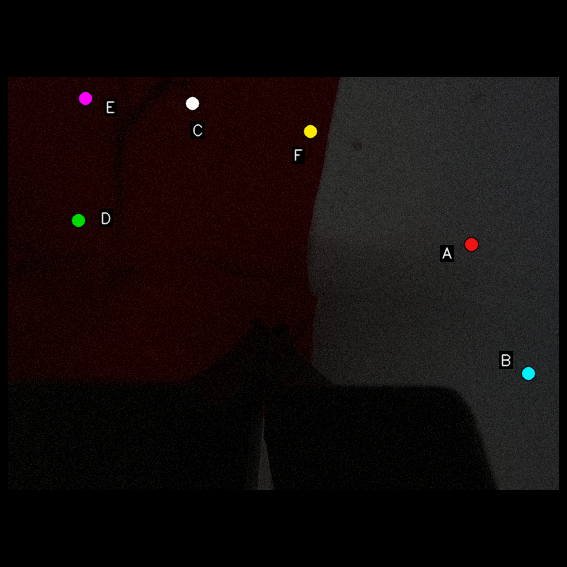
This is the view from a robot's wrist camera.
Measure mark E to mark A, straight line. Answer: Approx. 26.0 cm.
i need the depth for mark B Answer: Approx. 22.2 cm.
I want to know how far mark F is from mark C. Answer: Approx. 7.5 cm.
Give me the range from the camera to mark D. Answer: Approx. 22.2 cm.
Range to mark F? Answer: Approx. 20.7 cm.
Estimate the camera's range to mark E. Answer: Approx. 20.9 cm.
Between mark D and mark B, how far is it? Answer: Approx. 31.7 cm.
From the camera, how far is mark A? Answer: Approx. 21.2 cm.
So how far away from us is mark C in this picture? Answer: Approx. 20.7 cm.
